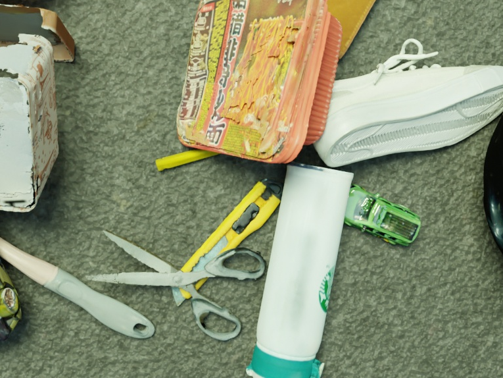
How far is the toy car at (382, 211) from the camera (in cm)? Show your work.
Edges: (347, 202), (418, 233)
True span ~ 8.0 cm
Apparent span = sqrt((418 - 347)**2 + (233 - 202)**2) = 77 px
Focal length ~ 600 px
Depth = focal length * true span / apparent span = 600 * 8.0 / 77 = 62.3 cm
